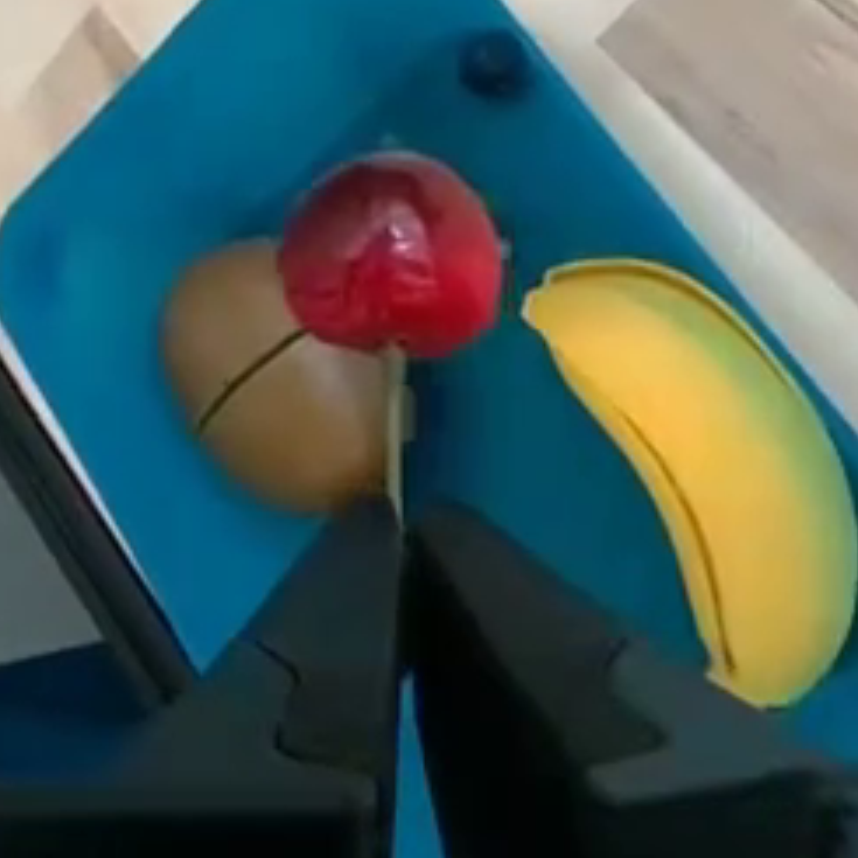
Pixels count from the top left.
**Question:** If someone viewed this photo upside down, would the red berry seen at (386, 267) look higher than the small dark berry seen at (488, 64) to them?
**Answer:** yes

**Question:** For someone facing the lens head-on, which arm, right or left, could reach the yellow banana without crossing their body?
**Answer:** left

**Question:** A scanner reads this picture one horizontal line at a time, beginning with the top line. Which of the red berry seen at (386, 267) or the yellow banana does it reach first?
**Answer:** the red berry

**Question:** If I put my fingers on the left side of the small dark berry seen at (488, 64), from the camera's view, are they between the small dark berry seen at (488, 64) and the yellow banana?
**Answer:** no

